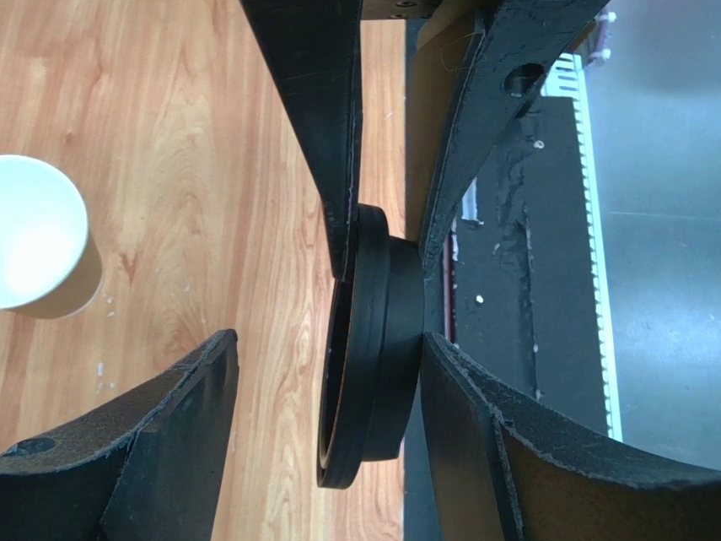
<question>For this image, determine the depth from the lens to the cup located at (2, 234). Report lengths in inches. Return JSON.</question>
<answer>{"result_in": 13.3}</answer>
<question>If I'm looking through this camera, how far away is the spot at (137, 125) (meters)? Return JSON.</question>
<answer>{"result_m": 0.415}</answer>
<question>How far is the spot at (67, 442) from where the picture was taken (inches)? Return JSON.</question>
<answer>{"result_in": 2.9}</answer>
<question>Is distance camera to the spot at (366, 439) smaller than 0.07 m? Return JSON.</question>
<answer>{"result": false}</answer>
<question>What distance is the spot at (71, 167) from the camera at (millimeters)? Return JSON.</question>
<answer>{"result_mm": 395}</answer>
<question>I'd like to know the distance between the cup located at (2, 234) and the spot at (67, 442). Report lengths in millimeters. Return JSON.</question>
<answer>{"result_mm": 331}</answer>
